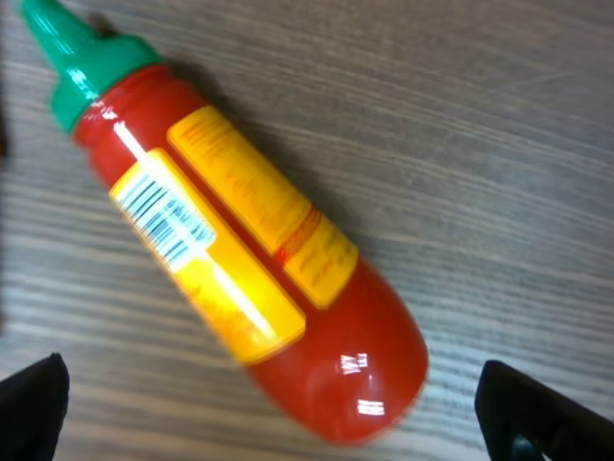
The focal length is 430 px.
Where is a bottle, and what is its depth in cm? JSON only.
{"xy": [309, 318], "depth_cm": 12.7}
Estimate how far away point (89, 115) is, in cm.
12.7
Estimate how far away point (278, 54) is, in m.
0.16
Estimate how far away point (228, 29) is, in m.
0.16
